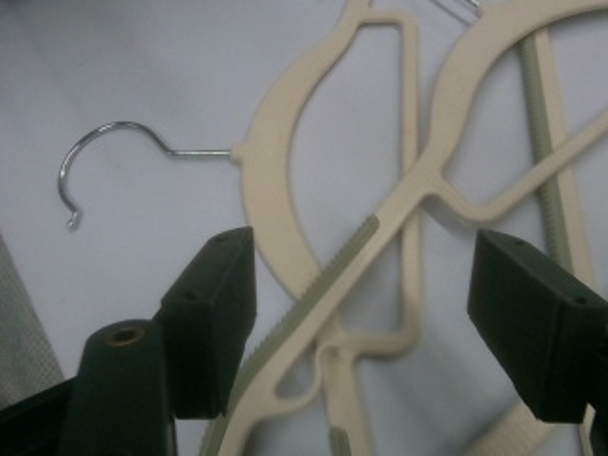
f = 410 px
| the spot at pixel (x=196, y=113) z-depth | 18.8 cm. |
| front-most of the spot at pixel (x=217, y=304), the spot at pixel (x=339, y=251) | The spot at pixel (x=217, y=304). |
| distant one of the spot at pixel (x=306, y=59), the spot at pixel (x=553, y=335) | The spot at pixel (x=306, y=59). |
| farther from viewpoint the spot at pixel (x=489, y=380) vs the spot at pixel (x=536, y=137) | The spot at pixel (x=536, y=137). |
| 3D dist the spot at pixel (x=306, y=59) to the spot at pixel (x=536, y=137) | 10.4 cm. |
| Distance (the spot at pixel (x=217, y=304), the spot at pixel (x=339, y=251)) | 8.6 cm. |
